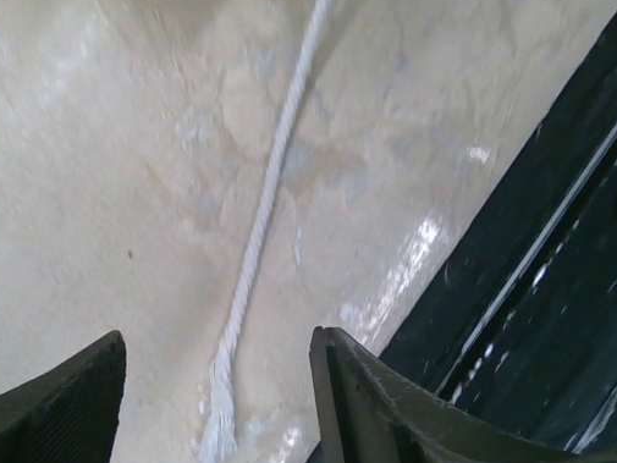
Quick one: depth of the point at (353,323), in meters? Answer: roughly 0.248 m
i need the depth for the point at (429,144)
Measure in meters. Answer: roughly 0.255 m
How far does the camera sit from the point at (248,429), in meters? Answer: roughly 0.239 m
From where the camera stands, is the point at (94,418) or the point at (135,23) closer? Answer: the point at (94,418)
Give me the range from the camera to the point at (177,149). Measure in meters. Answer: roughly 0.236 m
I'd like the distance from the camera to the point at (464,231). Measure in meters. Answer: roughly 0.257 m
